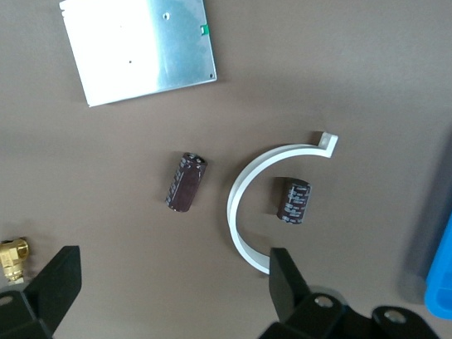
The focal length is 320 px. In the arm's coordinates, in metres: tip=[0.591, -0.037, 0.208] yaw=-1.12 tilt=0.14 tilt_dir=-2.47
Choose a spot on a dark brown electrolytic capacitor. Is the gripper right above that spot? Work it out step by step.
Dark brown electrolytic capacitor: pixel (191, 169)
Spot straight below the gripper: (180, 160)
Error right in the picture ~ 0.012 m
Error up in the picture ~ -0.008 m
Picture right, in the arm's axes = (cos(yaw), sin(yaw)) = (cos(-1.12), sin(-1.12)) = (0.436, -0.900)
Picture up, in the arm's axes = (-sin(yaw), cos(yaw)) = (0.900, 0.436)
Move = error right * picture right + error up * picture up = 0.012 * (0.436, -0.900) + (-0.008) * (0.900, 0.436) = (-0.002, -0.014) m
Target = tip + move = (0.591, -0.037) + (-0.002, -0.014) = (0.589, -0.051) m
Length of the move = sqrt((-0.002)**2 + (-0.014)**2) = 0.014 m
Lined up (within 0.02 m)? 0.014 < 0.02, so yes
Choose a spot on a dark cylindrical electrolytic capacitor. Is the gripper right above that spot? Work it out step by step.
Dark cylindrical electrolytic capacitor: pixel (296, 189)
Spot straight below the gripper: (180, 160)
Error right in the picture ~ 0.129 m
Error up in the picture ~ -0.035 m
Picture right, in the arm's axes = (cos(yaw), sin(yaw)) = (cos(-1.12), sin(-1.12)) = (0.436, -0.900)
Picture up, in the arm's axes = (-sin(yaw), cos(yaw)) = (0.900, 0.436)
Move = error right * picture right + error up * picture up = 0.129 * (0.436, -0.900) + (-0.035) * (0.900, 0.436) = (0.025, -0.131) m
Target = tip + move = (0.591, -0.037) + (0.025, -0.131) = (0.616, -0.168) m
Length of the move = sqrt(0.025**2 + (-0.131)**2) = 0.133 m
Lined up (within 0.02 m)? 0.133 >= 0.02, so no
